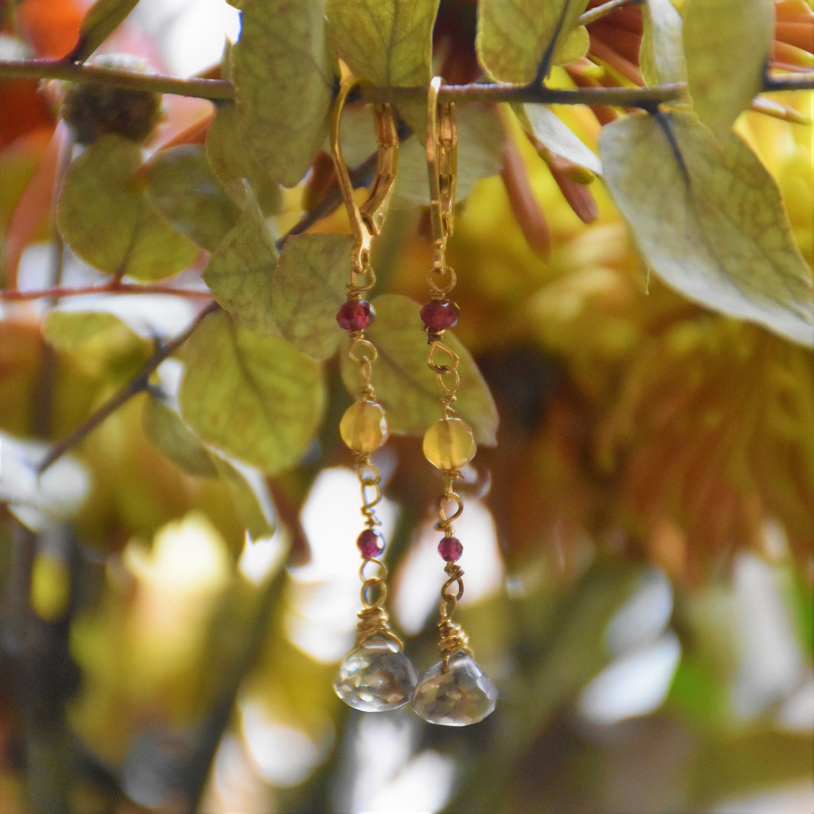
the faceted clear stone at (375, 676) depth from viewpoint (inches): 4.2
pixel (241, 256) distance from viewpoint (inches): 3.9
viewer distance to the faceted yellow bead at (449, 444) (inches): 4.3
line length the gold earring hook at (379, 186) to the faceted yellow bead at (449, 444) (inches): 0.9
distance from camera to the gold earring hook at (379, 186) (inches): 4.3
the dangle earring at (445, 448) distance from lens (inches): 4.3
